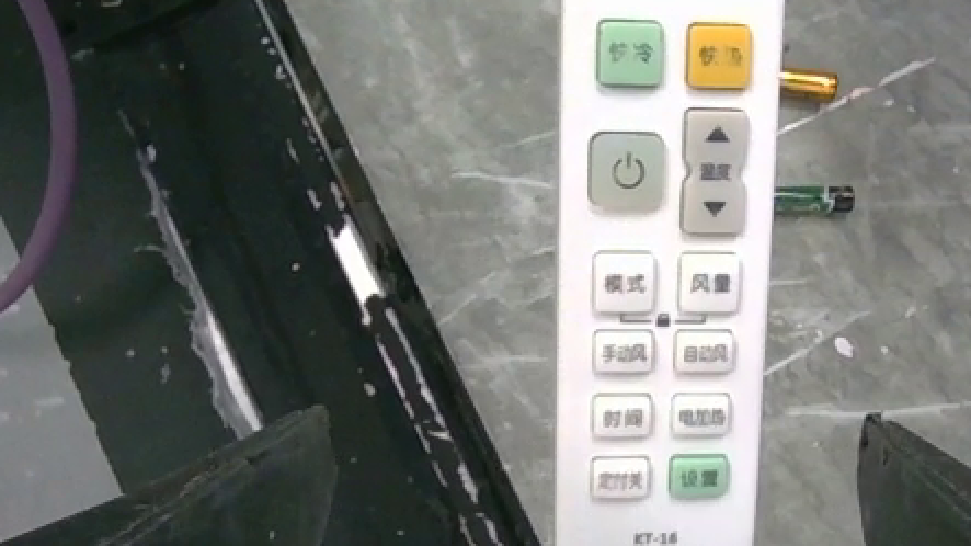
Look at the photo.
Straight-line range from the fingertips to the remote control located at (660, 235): 0.034m.
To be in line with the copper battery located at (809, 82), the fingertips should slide 0.074m to the right.
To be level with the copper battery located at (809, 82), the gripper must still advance 0.219m.
